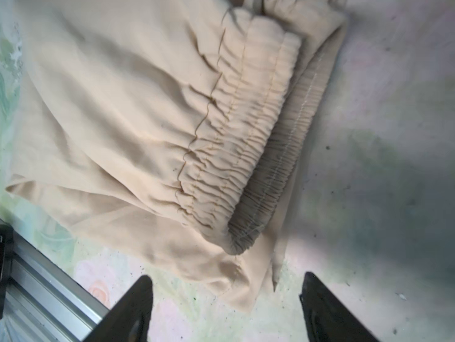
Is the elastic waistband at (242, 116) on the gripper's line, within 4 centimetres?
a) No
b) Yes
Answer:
a
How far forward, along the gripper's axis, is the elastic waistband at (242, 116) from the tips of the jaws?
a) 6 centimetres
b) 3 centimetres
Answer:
a
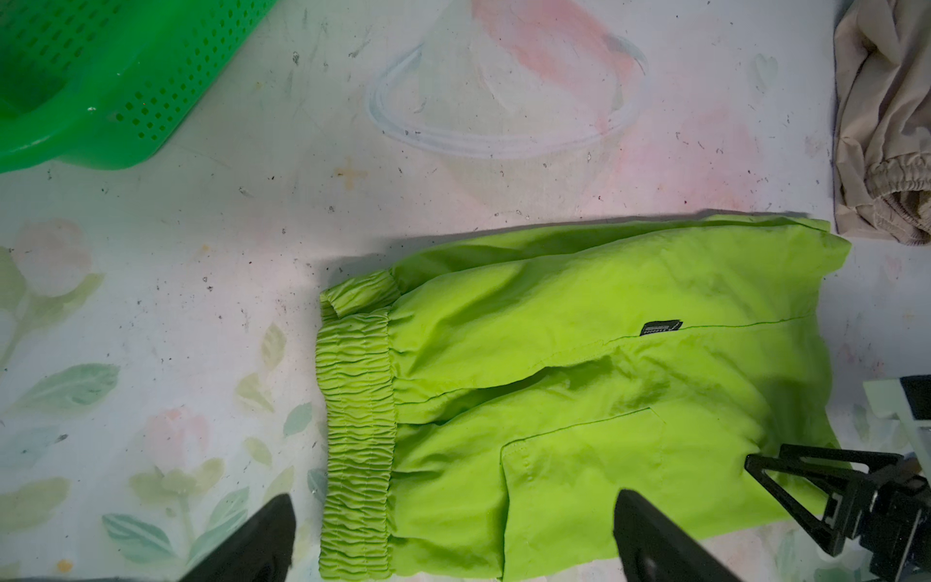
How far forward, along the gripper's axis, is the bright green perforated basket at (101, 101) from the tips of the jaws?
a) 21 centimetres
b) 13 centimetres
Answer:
b
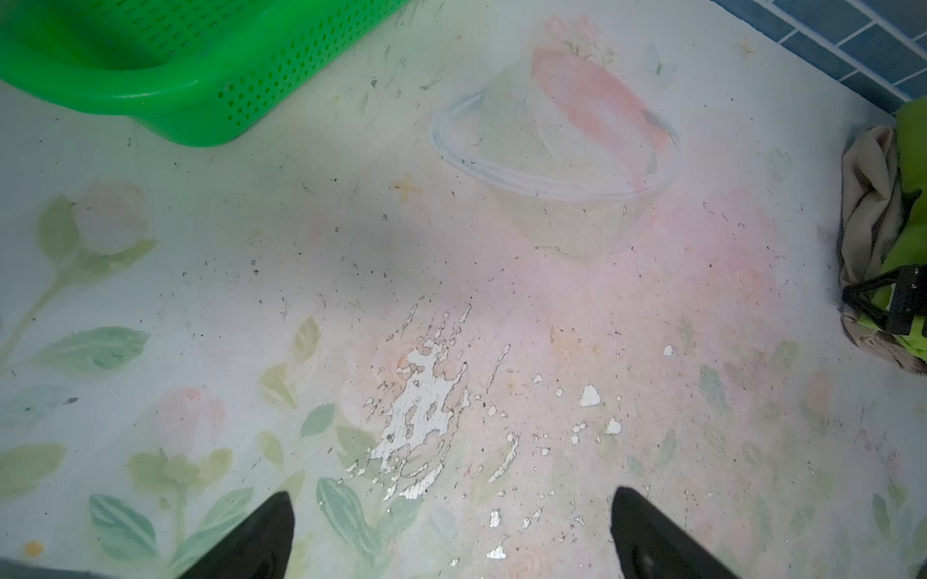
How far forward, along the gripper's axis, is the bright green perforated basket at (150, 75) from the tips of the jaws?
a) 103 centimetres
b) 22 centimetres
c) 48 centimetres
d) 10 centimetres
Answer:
d
